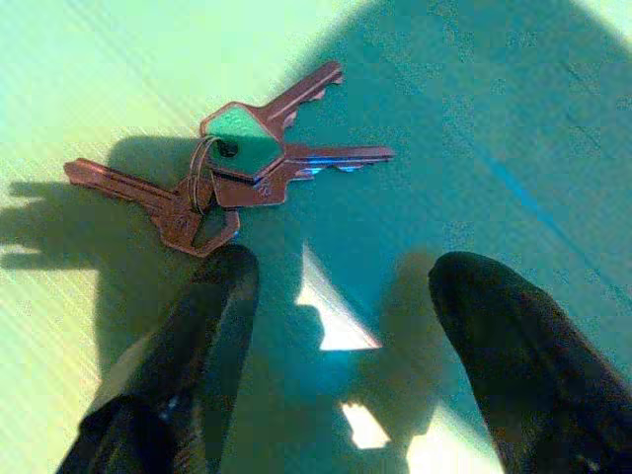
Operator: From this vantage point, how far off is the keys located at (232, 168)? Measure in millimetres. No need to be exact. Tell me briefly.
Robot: About 113 mm from the camera.
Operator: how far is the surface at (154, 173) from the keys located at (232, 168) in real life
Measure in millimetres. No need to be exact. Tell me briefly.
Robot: Roughly 22 mm.
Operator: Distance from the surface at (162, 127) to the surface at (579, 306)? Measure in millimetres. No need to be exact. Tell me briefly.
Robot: Somewhere around 136 mm.
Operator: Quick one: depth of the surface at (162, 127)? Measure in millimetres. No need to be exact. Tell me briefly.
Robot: It's about 117 mm away.
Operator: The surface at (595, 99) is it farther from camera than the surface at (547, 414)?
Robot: yes
